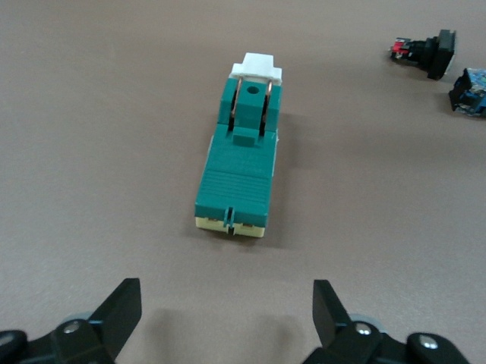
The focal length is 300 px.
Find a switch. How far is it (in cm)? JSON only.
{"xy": [241, 163], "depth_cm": 18.8}
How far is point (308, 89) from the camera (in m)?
0.293
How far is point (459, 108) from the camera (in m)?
0.290
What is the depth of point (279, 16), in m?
0.386
